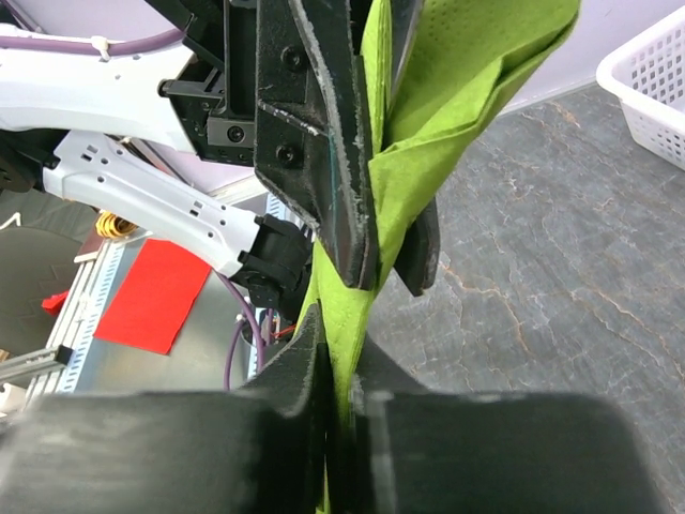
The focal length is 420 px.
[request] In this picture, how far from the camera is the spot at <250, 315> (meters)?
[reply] 0.498 meters
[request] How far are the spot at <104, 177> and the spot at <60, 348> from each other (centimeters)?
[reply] 48.4 centimeters
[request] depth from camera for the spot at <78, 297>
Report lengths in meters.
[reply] 0.817 meters
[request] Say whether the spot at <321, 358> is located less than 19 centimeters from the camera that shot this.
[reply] Yes
